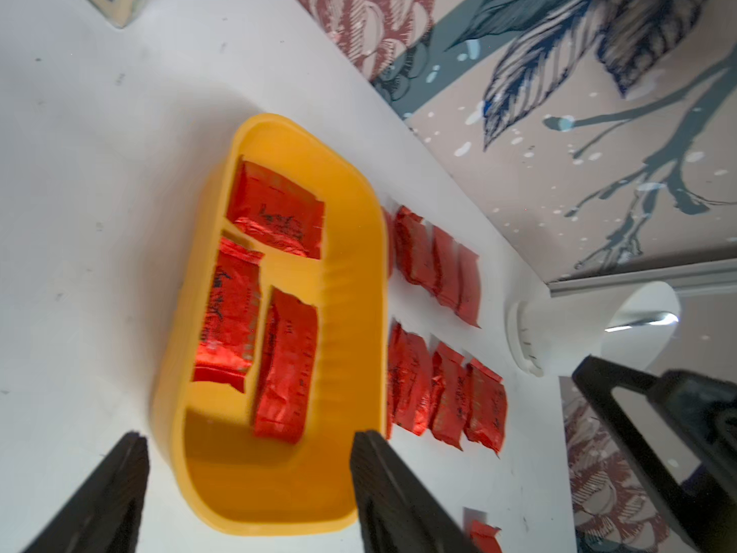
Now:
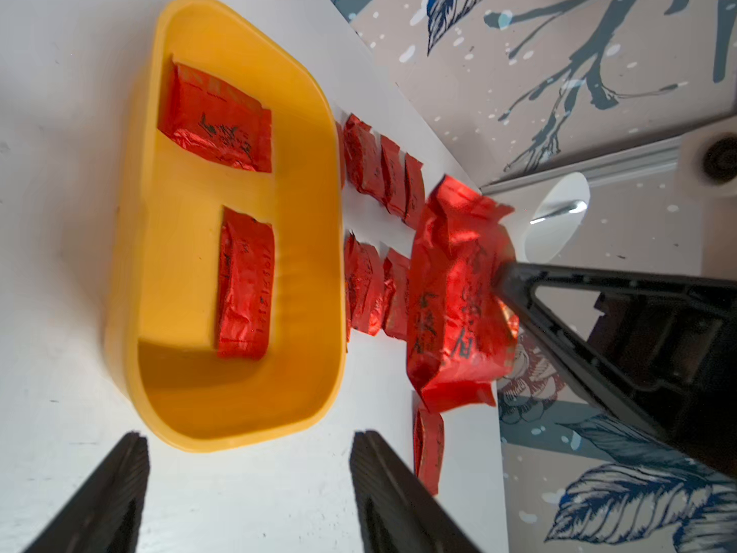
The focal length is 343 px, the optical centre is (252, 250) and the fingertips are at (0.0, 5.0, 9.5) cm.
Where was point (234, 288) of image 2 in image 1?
[276, 367]
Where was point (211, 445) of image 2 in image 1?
[239, 528]
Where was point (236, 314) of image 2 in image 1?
[275, 393]
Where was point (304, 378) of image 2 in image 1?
[338, 474]
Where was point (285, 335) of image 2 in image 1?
[321, 422]
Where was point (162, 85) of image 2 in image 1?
[233, 181]
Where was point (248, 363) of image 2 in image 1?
[282, 447]
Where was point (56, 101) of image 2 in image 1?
[143, 188]
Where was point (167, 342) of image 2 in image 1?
[209, 413]
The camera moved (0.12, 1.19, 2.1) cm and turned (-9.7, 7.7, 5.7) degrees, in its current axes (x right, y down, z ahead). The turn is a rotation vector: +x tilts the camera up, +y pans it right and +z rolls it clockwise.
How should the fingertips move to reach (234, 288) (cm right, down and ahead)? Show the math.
Same point in image 1: (276, 367)
Lens distortion: small, but non-square pixels can throw off triangulation
Estimated depth ~ 25.1 cm
Right of the camera ~ -1.3 cm
Down from the camera ~ 2.6 cm
From the fingertips = (right, down, depth) - fingertips = (-1.3, 2.6, 25.1) - (0.0, 5.0, 9.5) = (-1.3, -2.4, 15.6) cm
Between the fingers? no
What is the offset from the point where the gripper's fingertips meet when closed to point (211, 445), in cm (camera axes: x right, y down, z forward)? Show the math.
Same point in image 1: (239, 528)
Lens distortion: small
Corrected for the turn = (239, 528) rotated by (9.7, -7.7, -5.7) degrees = (219, 447)
Shift in x = 219 - 211 = 8 px, too small to triangulate
Estimated depth ~ 16.6 cm
Right of the camera ~ -2.0 cm
Down from the camera ~ 8.8 cm
From the fingertips = (right, down, depth) - fingertips = (-2.0, 8.8, 16.6) - (0.0, 5.0, 9.5) = (-2.0, 3.8, 7.1) cm
Between the fingers? no
